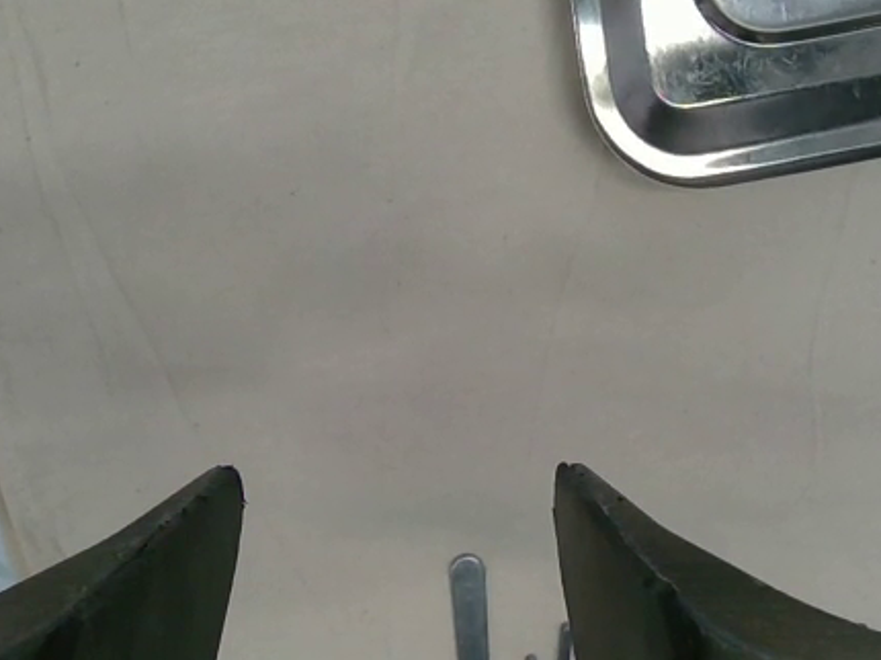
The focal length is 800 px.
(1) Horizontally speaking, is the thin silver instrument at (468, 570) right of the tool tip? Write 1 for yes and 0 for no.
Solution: 1
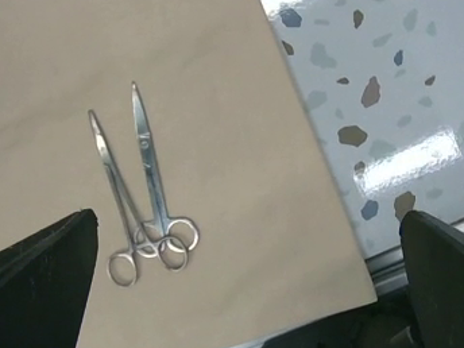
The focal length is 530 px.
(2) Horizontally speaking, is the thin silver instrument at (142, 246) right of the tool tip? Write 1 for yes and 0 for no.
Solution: 0
